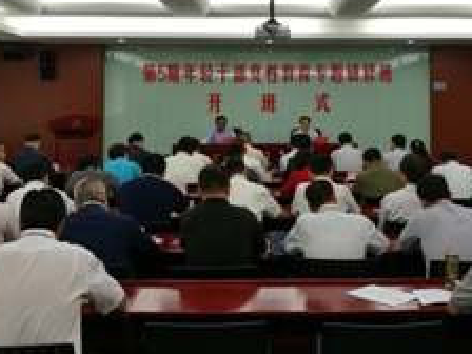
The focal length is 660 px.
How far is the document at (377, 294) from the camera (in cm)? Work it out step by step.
Edge pixels: (347, 293), (415, 299)
Physical size ≈ 31.5 cm
Apparent size = √((415 − 347)² + (299 − 293)²) = 68 px
Depth = focal length × physical size / apparent size = 660 × 31.5 / 68 = 305.7 cm
